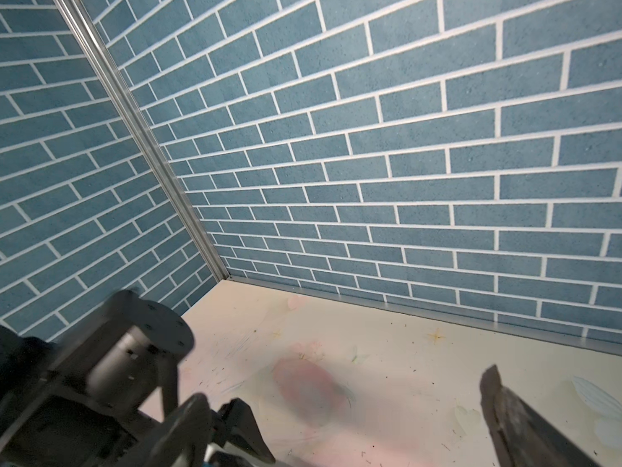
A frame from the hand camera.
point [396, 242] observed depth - 51.1 cm
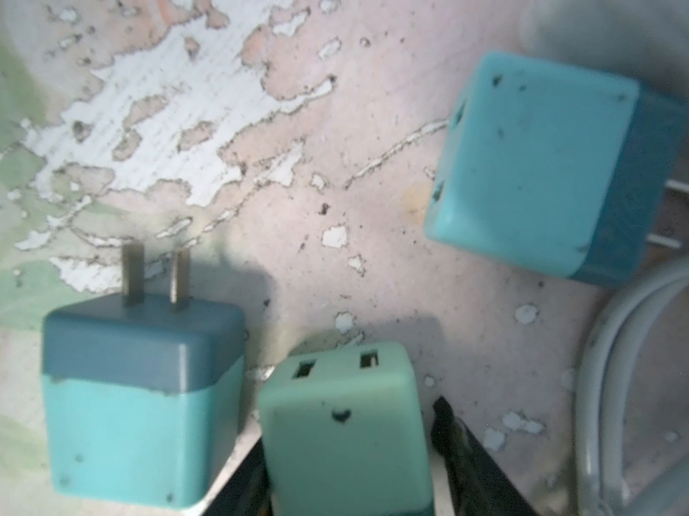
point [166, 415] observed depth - 6.8 cm
